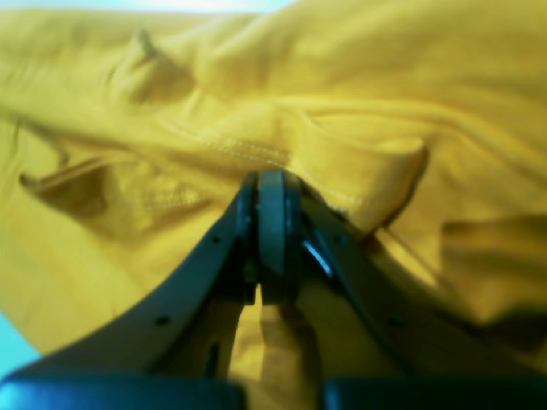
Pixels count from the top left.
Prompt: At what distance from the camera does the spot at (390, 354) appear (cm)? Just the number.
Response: 5.1

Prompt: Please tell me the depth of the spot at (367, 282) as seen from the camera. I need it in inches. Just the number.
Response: 2.7

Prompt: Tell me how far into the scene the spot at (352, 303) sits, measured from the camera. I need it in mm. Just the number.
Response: 65

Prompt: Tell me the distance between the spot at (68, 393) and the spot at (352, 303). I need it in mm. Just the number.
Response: 50

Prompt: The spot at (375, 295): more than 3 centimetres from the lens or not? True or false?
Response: true

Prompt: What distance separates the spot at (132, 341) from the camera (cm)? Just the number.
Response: 5.2

